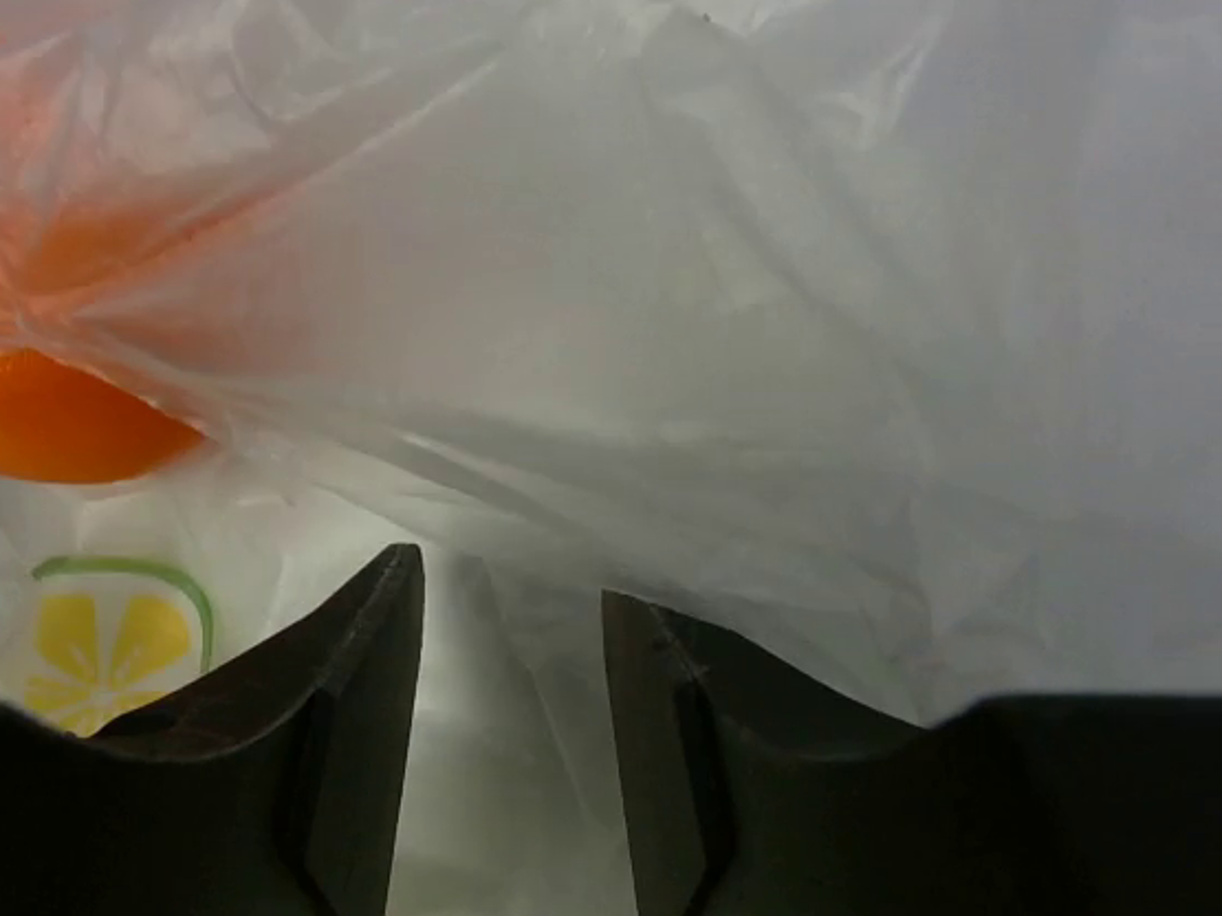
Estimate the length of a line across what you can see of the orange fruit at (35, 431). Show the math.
Physical span ≈ 2.0 cm
Edge pixels: (16, 477), (64, 366)
Span in the image = √((64 − 16)² + (477 − 366)²) = 121 px
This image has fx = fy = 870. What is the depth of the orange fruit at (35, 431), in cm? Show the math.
Depth = focal length × physical span / span in the image = 870 × 2.0 / 121 = 14.4 cm
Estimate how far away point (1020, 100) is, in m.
0.137
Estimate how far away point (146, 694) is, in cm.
16.4
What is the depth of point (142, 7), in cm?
17.6
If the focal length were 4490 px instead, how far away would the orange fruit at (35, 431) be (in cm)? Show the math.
Depth = focal length × physical span / span in the image = 4490 × 2.0 / 121 = 74.2 cm
